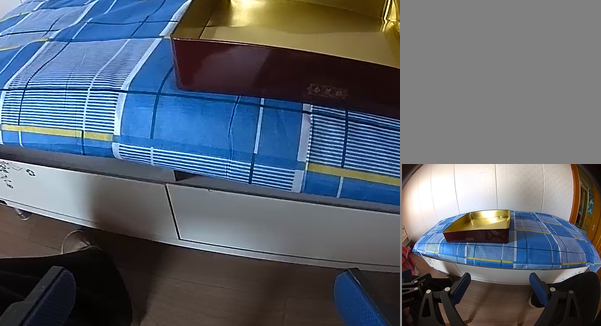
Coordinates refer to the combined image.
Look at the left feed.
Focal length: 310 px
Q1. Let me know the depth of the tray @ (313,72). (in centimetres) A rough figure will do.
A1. 24 cm

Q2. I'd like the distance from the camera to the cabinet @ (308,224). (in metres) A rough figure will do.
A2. 0.41 m

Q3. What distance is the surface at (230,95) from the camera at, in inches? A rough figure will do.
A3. 11 in

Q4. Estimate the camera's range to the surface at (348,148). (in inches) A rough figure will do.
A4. 10 in

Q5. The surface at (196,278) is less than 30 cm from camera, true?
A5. no

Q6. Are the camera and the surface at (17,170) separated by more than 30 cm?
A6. yes

